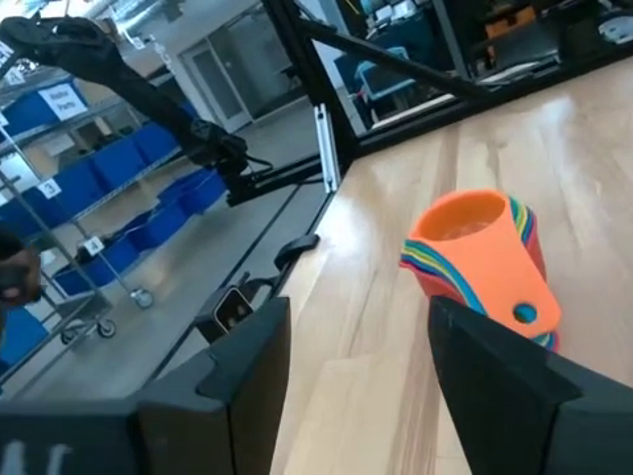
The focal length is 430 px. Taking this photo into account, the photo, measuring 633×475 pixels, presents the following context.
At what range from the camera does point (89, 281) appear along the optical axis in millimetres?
2922

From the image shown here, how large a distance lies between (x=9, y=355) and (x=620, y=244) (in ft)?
10.367

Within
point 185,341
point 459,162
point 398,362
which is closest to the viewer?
point 398,362

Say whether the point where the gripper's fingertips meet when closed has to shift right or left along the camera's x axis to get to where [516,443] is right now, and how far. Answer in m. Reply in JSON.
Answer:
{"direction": "right", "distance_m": 0.021}

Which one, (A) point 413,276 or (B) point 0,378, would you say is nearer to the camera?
(A) point 413,276

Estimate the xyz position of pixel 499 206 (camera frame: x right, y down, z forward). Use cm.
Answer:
(11.5, -1.9, 26.8)

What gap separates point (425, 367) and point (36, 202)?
10.179ft

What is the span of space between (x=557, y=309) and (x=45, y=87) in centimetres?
335.6

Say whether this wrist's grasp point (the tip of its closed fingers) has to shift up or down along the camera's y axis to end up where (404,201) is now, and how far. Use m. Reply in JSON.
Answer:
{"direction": "up", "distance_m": 0.061}

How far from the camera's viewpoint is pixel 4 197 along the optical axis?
8.848ft

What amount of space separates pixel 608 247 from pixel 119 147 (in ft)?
11.375

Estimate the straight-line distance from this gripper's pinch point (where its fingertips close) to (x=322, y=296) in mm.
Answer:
302

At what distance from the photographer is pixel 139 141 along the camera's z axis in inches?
132.95

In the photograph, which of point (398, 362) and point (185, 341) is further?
point (185, 341)

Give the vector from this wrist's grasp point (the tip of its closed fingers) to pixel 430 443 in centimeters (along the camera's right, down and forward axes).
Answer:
(5.0, 9.1, 11.7)

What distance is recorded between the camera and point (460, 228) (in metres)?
0.291

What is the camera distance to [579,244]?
0.973 feet

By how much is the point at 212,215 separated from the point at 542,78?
138.08 inches

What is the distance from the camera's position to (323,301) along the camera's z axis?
399mm

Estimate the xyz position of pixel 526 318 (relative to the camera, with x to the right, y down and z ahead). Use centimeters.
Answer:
(9.5, 3.7, 19.3)

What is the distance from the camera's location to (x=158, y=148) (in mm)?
3510

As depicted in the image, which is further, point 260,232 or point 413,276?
point 260,232

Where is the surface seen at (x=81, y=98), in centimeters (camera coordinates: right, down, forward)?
(-165.0, -97.5, 297.6)

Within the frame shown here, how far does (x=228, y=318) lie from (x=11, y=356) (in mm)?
2895

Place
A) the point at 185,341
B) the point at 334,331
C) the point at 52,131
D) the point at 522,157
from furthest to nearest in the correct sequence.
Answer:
the point at 52,131 > the point at 185,341 > the point at 522,157 > the point at 334,331

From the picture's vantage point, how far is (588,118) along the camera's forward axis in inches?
17.55

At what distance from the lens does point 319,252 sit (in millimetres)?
491
